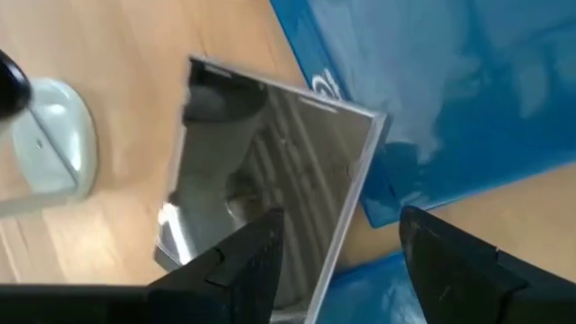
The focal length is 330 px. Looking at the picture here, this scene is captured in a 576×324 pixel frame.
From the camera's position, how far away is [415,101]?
0.142 meters

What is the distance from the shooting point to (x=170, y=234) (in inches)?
8.68

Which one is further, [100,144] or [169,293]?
[100,144]

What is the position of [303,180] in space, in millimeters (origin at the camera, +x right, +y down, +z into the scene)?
(8, 10, 168)

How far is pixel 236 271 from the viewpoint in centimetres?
6.4

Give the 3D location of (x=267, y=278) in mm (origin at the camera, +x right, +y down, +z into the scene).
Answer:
(-5, 30, 83)

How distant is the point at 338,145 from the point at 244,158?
0.183 feet

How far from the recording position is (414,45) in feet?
0.451

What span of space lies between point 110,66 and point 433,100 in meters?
0.222

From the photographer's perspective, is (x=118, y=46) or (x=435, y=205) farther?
(x=118, y=46)

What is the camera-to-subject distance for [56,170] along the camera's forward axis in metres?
0.277

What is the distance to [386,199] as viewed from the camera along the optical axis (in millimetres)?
153

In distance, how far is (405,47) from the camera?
5.49 inches

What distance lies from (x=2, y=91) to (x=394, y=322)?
0.266m

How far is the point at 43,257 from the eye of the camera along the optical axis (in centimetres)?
33.5

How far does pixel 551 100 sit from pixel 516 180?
0.109 ft

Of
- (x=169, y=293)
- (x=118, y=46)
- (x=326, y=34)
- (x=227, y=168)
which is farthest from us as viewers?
(x=118, y=46)

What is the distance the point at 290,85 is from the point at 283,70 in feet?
0.044

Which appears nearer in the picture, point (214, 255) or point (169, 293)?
point (169, 293)

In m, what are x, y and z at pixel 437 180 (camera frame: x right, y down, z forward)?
(0.067, 0.008, 0.142)

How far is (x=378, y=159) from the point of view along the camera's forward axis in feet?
0.504

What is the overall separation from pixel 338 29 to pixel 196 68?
0.090 metres

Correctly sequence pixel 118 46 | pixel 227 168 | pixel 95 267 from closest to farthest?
pixel 227 168, pixel 118 46, pixel 95 267
